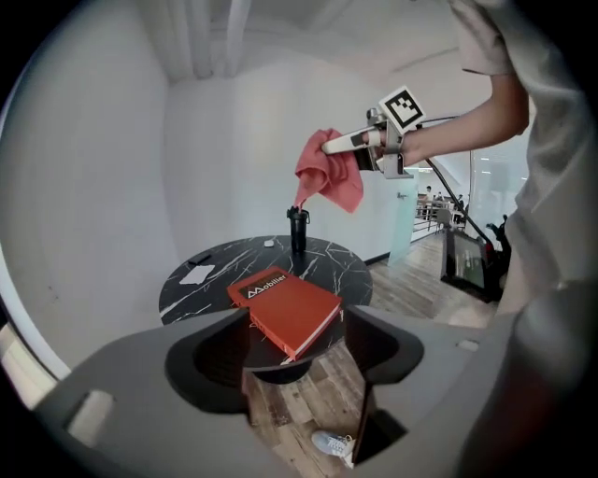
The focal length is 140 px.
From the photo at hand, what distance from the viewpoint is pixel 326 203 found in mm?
1191

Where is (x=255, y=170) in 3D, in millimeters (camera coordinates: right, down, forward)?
(-308, -493, 926)

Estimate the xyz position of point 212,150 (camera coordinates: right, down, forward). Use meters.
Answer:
(-0.588, -0.606, 0.783)

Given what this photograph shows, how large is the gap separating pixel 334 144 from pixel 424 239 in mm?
3631

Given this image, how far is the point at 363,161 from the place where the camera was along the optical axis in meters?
0.257

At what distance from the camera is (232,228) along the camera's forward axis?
995mm

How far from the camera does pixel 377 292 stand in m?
1.258

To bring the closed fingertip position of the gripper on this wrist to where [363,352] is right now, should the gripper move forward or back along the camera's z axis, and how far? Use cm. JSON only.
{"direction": "back", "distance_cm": 2.9}

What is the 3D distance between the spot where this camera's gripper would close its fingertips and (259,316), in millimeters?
199

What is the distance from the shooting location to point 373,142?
0.200 metres

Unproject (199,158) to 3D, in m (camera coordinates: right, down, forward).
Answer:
(-0.676, -0.554, 0.767)

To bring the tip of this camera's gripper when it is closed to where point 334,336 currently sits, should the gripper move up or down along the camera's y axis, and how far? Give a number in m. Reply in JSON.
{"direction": "down", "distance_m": 0.135}

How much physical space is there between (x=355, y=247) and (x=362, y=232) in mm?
179

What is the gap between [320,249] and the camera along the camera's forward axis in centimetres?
64.4

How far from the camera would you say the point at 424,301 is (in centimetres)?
102.1

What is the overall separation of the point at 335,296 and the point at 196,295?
391 millimetres

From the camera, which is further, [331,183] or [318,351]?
[331,183]

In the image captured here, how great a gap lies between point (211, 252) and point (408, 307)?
157.2 centimetres

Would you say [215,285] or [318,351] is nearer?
[318,351]

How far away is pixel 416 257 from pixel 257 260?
2.419m

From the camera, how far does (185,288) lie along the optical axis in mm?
368

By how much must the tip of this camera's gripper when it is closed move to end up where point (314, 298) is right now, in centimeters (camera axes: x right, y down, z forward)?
(2.8, 8.2, 19.7)

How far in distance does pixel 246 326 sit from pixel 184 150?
3.834 ft

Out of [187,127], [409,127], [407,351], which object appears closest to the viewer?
[407,351]

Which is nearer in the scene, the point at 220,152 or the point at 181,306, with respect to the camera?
the point at 181,306

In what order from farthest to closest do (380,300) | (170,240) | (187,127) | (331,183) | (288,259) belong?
(380,300)
(170,240)
(187,127)
(288,259)
(331,183)

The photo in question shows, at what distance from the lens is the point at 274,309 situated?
27.5cm
